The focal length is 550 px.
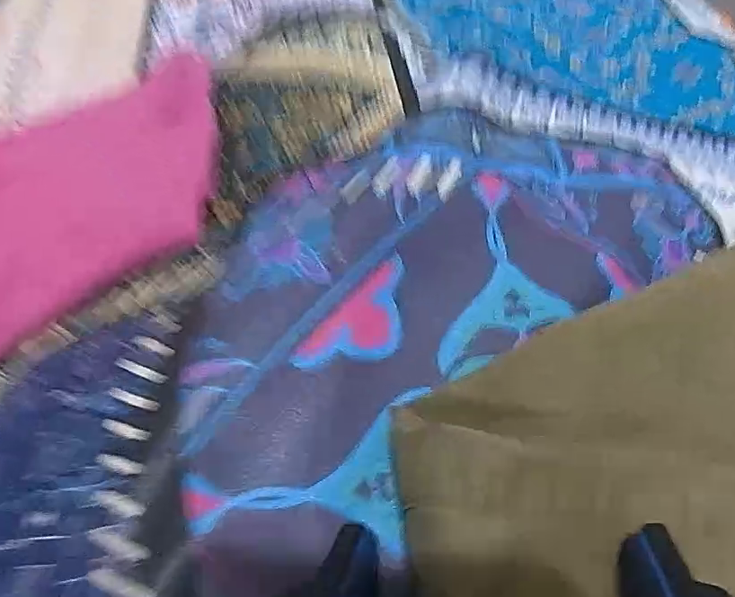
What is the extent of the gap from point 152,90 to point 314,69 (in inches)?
4.12

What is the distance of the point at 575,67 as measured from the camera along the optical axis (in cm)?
28.7

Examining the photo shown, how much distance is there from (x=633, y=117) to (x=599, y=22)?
11.0 cm

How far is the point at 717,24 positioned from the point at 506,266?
0.372m

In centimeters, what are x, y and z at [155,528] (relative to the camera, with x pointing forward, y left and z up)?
(11.4, 5.2, -4.9)

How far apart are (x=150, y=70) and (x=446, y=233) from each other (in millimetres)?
273

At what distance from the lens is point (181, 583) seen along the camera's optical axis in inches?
4.22

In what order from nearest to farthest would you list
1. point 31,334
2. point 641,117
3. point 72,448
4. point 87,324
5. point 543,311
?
point 72,448, point 543,311, point 87,324, point 31,334, point 641,117

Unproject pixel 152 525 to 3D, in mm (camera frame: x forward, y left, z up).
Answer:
(114, 53, -49)

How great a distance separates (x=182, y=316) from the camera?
0.159 m

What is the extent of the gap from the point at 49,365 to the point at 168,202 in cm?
8.1

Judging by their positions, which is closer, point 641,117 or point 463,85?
point 463,85

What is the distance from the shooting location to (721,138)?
10.69 inches

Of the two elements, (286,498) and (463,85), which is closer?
(286,498)

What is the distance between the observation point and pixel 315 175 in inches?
8.09

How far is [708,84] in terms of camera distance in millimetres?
300

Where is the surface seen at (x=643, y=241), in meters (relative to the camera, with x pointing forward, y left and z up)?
(0.177, -0.096, 0.023)

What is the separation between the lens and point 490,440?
0.415 feet

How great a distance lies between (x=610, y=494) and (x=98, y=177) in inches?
10.39

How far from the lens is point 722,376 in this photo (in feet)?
0.427

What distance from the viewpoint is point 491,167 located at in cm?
18.4

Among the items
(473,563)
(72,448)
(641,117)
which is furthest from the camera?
(641,117)

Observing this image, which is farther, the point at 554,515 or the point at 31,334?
the point at 31,334
